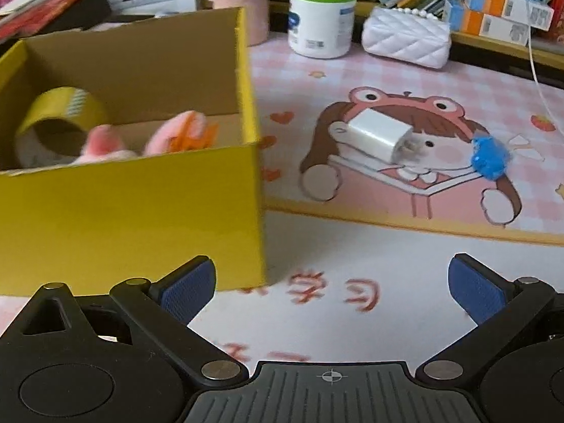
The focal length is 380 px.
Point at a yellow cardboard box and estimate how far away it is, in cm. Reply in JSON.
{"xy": [98, 213], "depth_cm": 16.6}
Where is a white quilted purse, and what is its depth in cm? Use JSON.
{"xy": [406, 43], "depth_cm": 49.8}
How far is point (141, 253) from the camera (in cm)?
19.2
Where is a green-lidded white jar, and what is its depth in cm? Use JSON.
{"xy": [322, 18], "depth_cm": 47.2}
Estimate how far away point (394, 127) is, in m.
0.35
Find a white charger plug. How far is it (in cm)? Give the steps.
Location: (378, 134)
Endpoints: (347, 121), (402, 146)
Apparent size = sqrt((402 - 347)^2 + (146 - 121)^2) = 60 px
Real size: about 5.6 cm
Distance = focal length * real size / apparent size = 380 * 5.6 / 60 = 35.5 cm
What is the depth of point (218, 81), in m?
0.36
